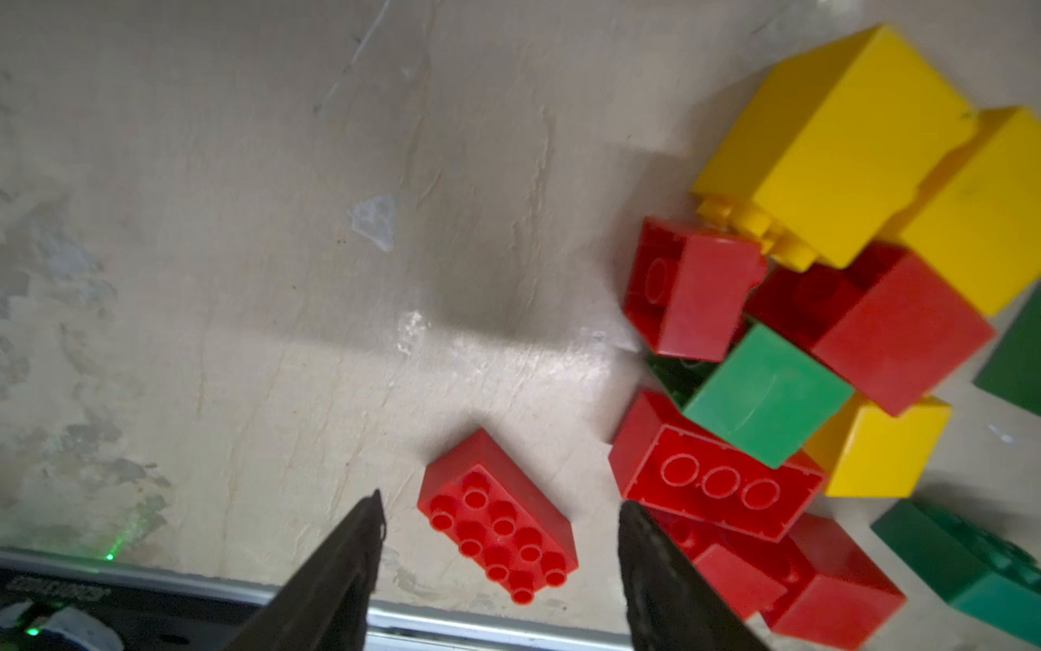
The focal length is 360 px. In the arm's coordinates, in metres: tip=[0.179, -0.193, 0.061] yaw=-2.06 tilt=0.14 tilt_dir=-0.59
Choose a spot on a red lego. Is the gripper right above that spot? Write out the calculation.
Red lego: pixel (482, 503)
Where the gripper would land: (496, 406)
Gap right in the image ~ -0.005 m
Gap up in the image ~ -0.027 m
Image right, in the arm's axes = (cos(yaw), sin(yaw)) = (cos(-2.06), sin(-2.06)) = (-0.470, -0.883)
Image up, in the arm's axes = (-sin(yaw), cos(yaw)) = (0.883, -0.470)
Move = gap right * image right + gap up * image up = -0.005 * (-0.470, -0.883) + (-0.027) * (0.883, -0.470) = (-0.021, 0.017) m
New position = tip + move = (0.179, -0.193) + (-0.021, 0.017) = (0.158, -0.176) m
Distance to move = sqrt((-0.021)**2 + 0.017**2) = 0.027 m
Lined up (within 0.02 m)? 0.027 >= 0.02, so no
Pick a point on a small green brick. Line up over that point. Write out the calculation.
Small green brick: pixel (760, 399)
Where the gripper would land: (496, 406)
Gap right in the image ~ 0.078 m
Gap up in the image ~ 0.022 m
Image right, in the arm's axes = (cos(yaw), sin(yaw)) = (cos(-2.06), sin(-2.06)) = (-0.470, -0.883)
Image up, in the arm's axes = (-sin(yaw), cos(yaw)) = (0.883, -0.470)
Move = gap right * image right + gap up * image up = 0.078 * (-0.470, -0.883) + 0.022 * (0.883, -0.470) = (-0.017, -0.079) m
New position = tip + move = (0.179, -0.193) + (-0.017, -0.079) = (0.162, -0.272) m
Distance to move = sqrt((-0.017)**2 + (-0.079)**2) = 0.081 m
Lined up to begin with (within 0.02 m)? 0.081 >= 0.02, so no
